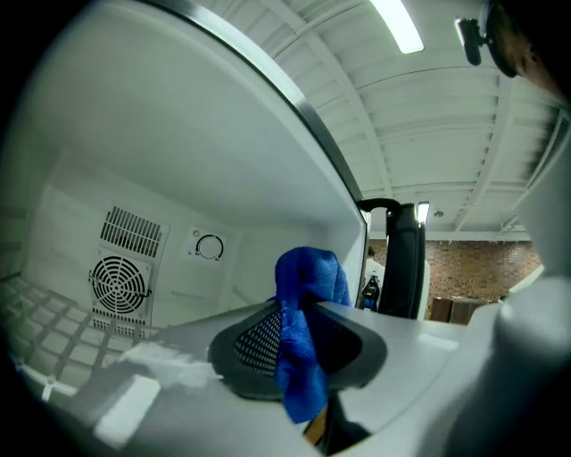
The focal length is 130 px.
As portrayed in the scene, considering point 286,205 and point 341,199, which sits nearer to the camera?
point 341,199

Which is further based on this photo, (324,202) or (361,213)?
(361,213)

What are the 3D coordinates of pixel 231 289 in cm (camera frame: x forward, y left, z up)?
(21.4, 10.2, -9.9)

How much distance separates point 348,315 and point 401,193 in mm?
3032

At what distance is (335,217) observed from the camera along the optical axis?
0.357 feet

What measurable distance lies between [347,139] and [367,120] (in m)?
0.46

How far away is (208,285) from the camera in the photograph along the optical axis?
7.79 inches

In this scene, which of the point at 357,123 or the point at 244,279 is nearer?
the point at 244,279

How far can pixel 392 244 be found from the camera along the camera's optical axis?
4.14 inches

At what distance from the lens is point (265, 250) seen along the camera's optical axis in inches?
7.45

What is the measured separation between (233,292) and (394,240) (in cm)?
23.8

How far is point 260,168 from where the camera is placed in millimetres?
70

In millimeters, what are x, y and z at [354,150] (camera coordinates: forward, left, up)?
(1689, -942, 1211)

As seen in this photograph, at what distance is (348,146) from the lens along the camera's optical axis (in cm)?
166.8

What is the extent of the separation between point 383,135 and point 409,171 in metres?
0.82

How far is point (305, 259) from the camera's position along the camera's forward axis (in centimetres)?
10.9

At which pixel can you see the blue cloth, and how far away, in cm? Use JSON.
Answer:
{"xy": [305, 278], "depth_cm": 10.6}

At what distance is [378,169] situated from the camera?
5.681 feet
